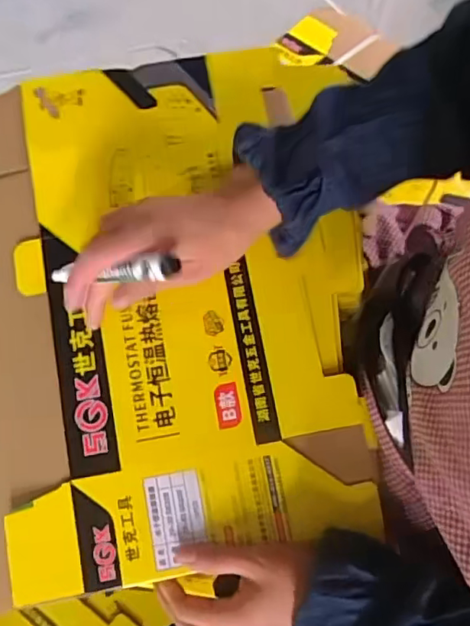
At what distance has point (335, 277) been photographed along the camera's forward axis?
466 mm

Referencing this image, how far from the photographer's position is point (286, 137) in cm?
41.9

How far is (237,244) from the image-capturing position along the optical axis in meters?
0.413

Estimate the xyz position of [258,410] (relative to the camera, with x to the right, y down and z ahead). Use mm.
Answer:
(20, 82, 440)

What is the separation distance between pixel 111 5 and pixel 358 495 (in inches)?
51.45

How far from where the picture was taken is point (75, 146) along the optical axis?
0.503 meters

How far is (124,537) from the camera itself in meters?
0.413

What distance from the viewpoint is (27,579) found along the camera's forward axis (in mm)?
399

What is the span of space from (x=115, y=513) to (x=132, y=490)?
22 mm

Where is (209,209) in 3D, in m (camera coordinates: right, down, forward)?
(-0.018, -0.074, 0.397)

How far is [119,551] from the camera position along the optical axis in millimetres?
409

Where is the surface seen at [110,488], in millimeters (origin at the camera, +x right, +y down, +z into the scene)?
(-99, 142, 421)

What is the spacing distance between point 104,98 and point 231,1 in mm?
1080

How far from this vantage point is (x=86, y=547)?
1.344 feet

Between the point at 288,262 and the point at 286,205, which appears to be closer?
the point at 286,205

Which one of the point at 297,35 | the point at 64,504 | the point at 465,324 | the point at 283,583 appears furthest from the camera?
the point at 297,35

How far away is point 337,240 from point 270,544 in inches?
10.07

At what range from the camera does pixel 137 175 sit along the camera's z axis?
49.2cm

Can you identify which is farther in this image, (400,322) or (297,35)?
(297,35)

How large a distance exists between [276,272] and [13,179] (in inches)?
10.00

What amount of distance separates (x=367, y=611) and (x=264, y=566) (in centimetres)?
7.9

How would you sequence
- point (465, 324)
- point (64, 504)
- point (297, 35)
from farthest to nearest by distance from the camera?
1. point (297, 35)
2. point (64, 504)
3. point (465, 324)

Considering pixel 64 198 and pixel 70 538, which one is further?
pixel 64 198
